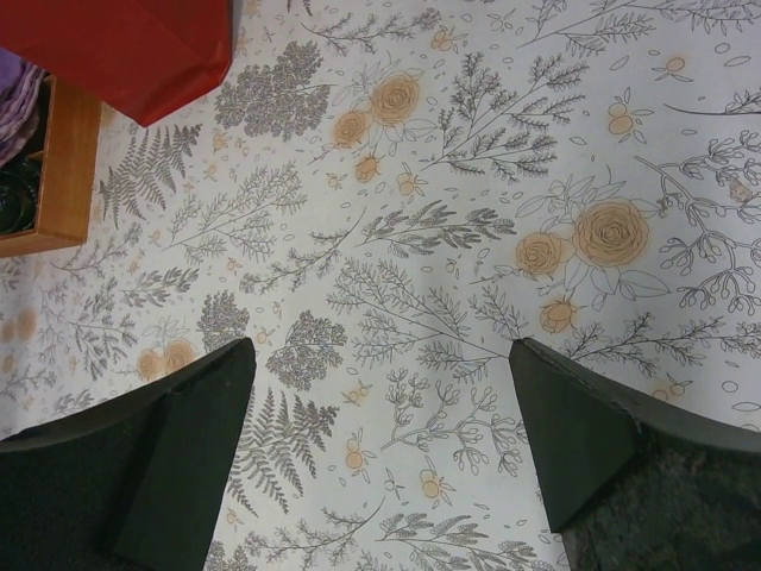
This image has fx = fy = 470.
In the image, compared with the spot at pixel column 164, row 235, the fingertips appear lower.
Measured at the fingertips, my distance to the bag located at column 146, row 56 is 38.9 cm.
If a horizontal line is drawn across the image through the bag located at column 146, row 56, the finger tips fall below it.
